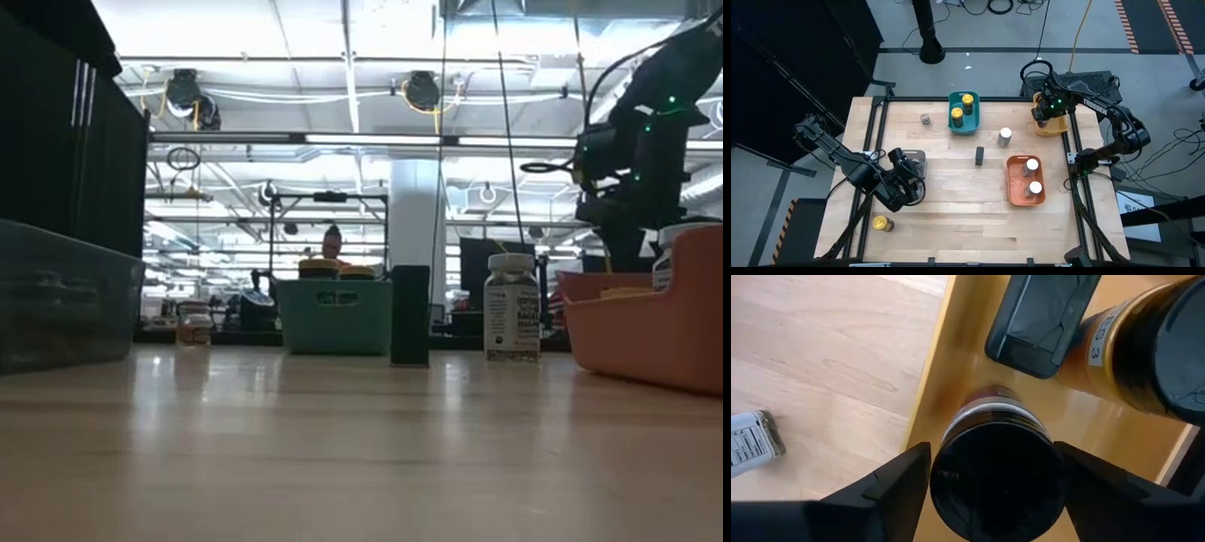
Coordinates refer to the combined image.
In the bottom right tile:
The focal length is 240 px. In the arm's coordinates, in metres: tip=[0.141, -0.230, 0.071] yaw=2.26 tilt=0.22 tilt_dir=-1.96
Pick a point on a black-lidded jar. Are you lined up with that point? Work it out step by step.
Black-lidded jar: at (996, 469)
Going straight down, the gripper lands at: (992, 450)
Offset right in the image ≈ 0.002 m
Offset up in the image ≈ 0.004 m
Image right, in the arm's axes = (cos(yaw), sin(yaw)) = (cos(2.26), sin(2.26)) = (-0.636, 0.772)
Image up, in the arm's axes = (-sin(yaw), cos(yaw)) = (-0.772, -0.636)
Move = offset right × image right + offset up × image up = 0.002 × (-0.636, 0.772) + 0.004 × (-0.772, -0.636) = (-0.004, -0.001) m
Target = tip + move = (0.141, -0.230) + (-0.004, -0.001) = (0.137, -0.231) m
Length of the move = √((-0.004)² + (-0.001)²) = 0.004 m
Lined up (within 0.02 m)? 0.004 < 0.02, so yes
